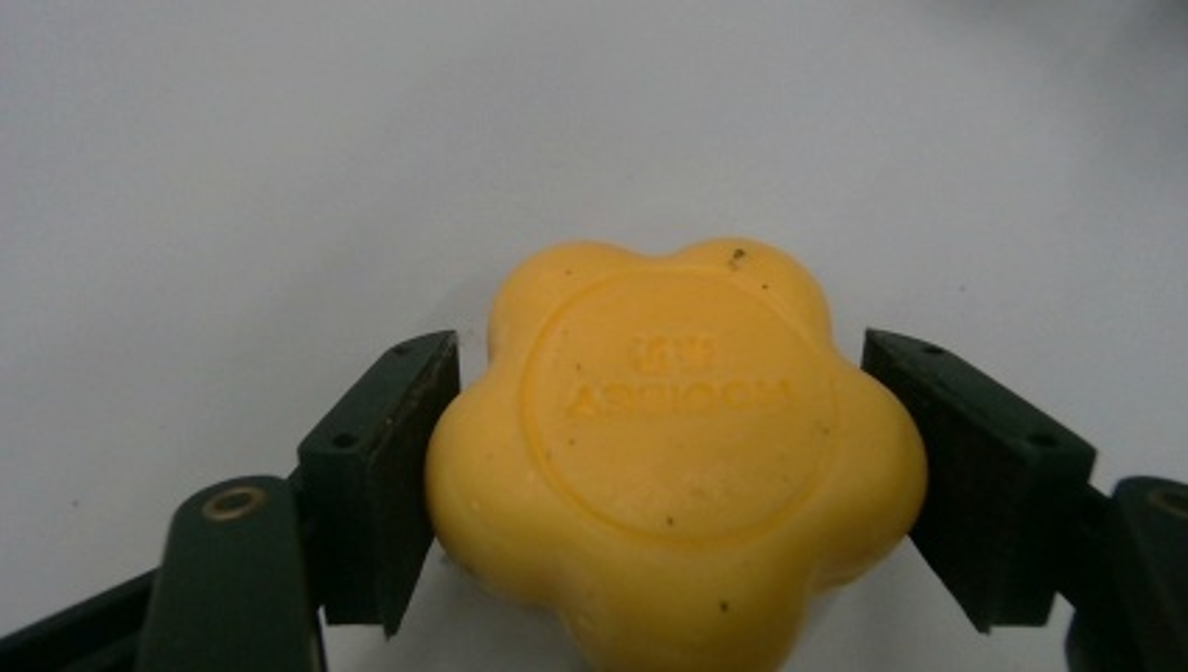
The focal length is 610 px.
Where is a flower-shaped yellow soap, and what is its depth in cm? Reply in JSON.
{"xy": [673, 474], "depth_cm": 6.4}
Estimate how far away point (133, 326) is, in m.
0.121
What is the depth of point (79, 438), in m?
0.113
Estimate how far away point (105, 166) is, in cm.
13.4
